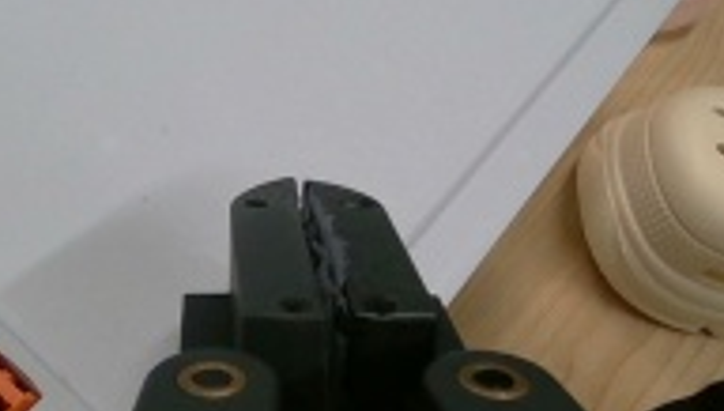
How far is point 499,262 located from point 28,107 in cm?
26.7

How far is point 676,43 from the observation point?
0.48 meters

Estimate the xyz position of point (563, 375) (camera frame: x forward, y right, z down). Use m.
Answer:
(0.337, 0.077, 0.067)

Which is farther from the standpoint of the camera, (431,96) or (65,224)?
(431,96)

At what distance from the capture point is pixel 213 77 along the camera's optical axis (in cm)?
12.8

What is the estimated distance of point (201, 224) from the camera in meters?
0.11

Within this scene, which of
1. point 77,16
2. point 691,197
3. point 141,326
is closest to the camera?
point 141,326

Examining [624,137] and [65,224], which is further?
[624,137]

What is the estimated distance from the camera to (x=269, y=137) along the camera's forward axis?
4.98 inches

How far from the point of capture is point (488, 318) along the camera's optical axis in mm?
338

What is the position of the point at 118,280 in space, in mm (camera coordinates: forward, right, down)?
(105, -32, 10)

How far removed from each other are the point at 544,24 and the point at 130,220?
9.2cm

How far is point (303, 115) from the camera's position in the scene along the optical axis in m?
0.13

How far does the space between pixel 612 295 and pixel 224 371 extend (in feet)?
1.05

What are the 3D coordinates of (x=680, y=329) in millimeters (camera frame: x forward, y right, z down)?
(370, 131, 53)

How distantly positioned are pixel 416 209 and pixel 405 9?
0.04 m

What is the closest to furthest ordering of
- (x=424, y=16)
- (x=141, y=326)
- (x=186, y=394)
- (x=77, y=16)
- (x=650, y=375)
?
(x=186, y=394)
(x=141, y=326)
(x=77, y=16)
(x=424, y=16)
(x=650, y=375)

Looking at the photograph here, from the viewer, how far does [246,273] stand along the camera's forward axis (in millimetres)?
83

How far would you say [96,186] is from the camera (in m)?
0.11

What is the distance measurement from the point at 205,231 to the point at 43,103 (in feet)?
0.10

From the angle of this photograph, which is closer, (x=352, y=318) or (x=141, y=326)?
(x=352, y=318)

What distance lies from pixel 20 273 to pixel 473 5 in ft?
0.32

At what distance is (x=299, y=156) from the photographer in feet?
0.41
